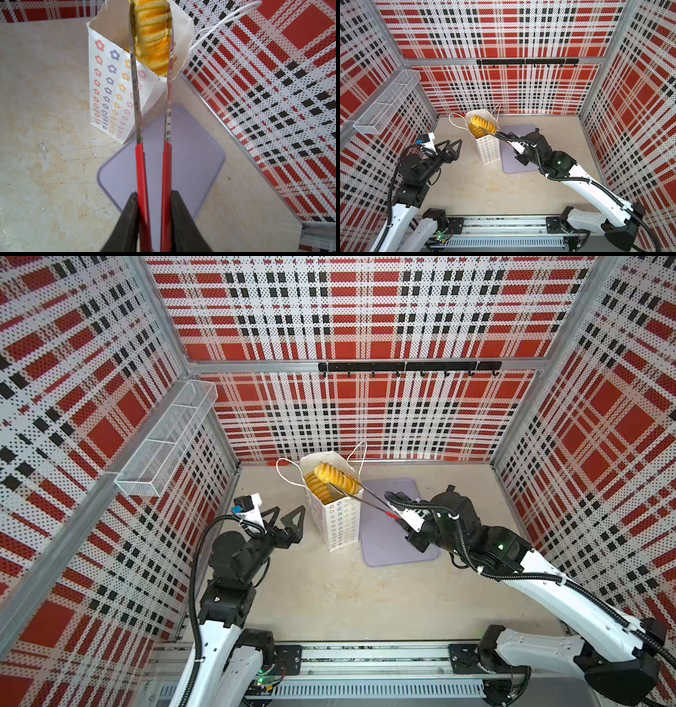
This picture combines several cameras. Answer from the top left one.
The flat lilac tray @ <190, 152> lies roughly forty centimetres from the fingertips.
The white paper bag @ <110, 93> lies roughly twenty-one centimetres from the fingertips.
